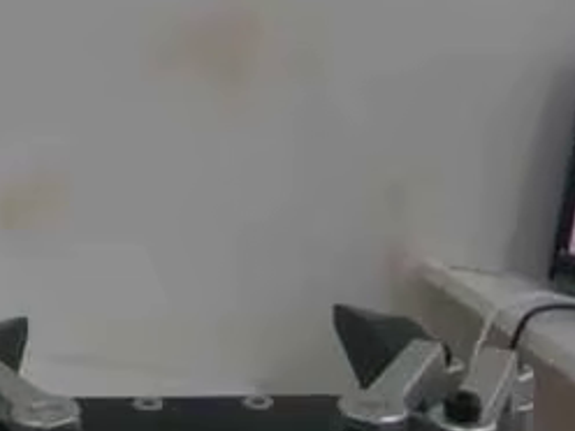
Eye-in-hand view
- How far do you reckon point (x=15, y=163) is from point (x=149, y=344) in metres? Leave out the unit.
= 0.222
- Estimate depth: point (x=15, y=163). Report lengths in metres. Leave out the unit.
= 0.669
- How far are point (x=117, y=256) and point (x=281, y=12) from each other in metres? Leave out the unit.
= 0.278
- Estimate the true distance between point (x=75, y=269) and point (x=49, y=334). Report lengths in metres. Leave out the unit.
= 0.068
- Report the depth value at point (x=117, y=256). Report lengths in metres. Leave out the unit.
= 0.720
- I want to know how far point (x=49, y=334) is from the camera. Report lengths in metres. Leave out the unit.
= 0.716
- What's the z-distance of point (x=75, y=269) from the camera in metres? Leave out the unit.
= 0.711
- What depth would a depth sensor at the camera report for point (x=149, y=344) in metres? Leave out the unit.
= 0.752
